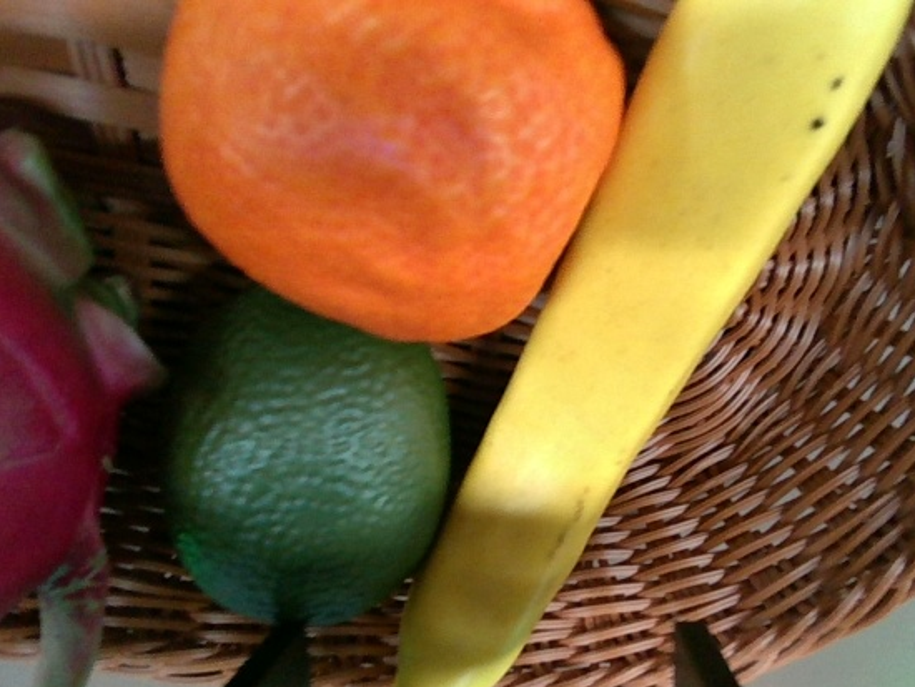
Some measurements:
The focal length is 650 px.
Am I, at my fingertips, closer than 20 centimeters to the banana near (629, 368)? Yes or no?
Yes.
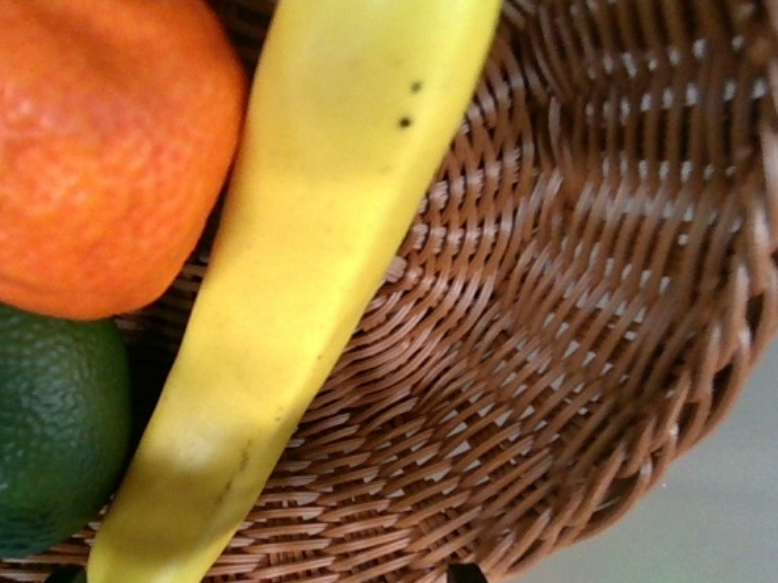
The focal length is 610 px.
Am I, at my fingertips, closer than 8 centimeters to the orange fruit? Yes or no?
No.
